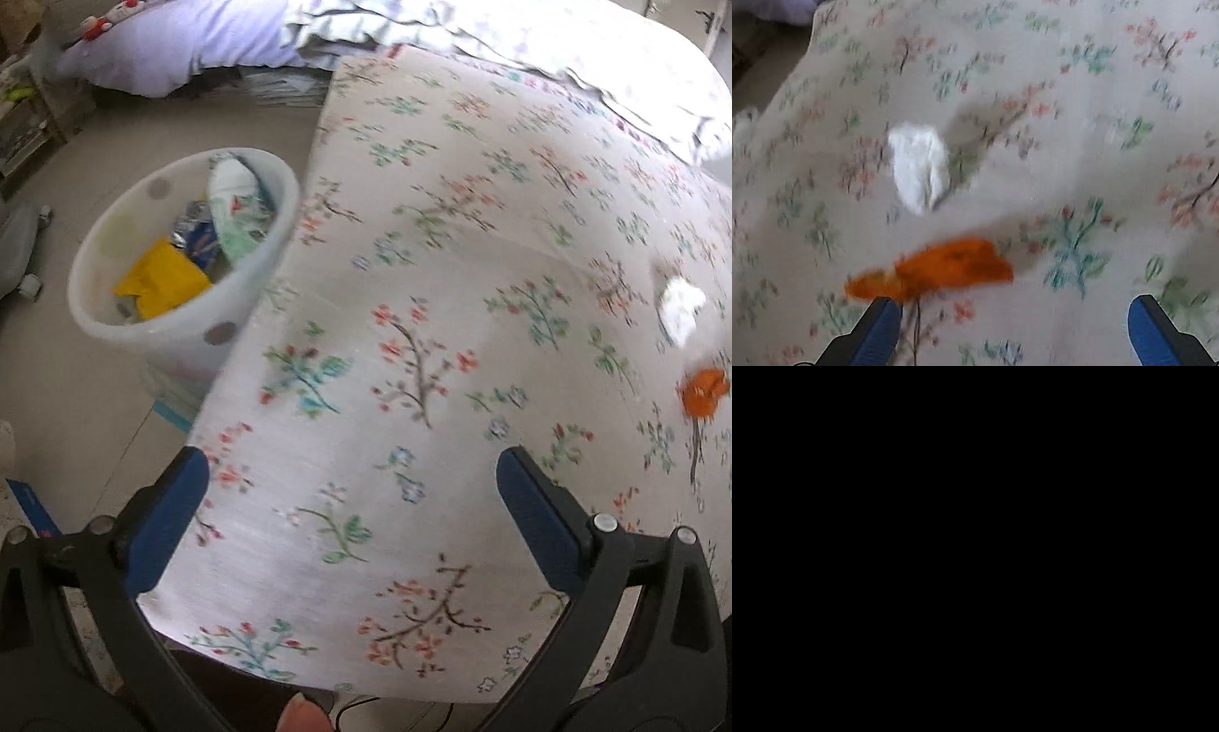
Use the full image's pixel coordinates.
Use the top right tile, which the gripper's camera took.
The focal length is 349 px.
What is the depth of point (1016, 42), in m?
0.234
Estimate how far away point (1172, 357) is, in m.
0.077
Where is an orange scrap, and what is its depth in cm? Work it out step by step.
Pixel: (945, 264)
Edge pixels: (923, 250), (931, 293)
Apparent size = sqrt((931 - 923)^2 + (293 - 250)^2) = 44 px
True size ≈ 2.0 cm
Distance = focal length * true size / apparent size = 349 * 2.0 / 44 = 15.9 cm
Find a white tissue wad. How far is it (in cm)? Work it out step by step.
Pixel: (918, 167)
Edge pixels: (915, 124), (927, 212)
Apparent size = sqrt((927 - 915)^2 + (212 - 124)^2) = 89 px
True size ≈ 4.8 cm
Distance = focal length * true size / apparent size = 349 * 4.8 / 89 = 18.8 cm
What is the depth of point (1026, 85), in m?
0.209
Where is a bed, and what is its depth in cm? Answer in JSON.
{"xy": [1211, 94], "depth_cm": 17.0}
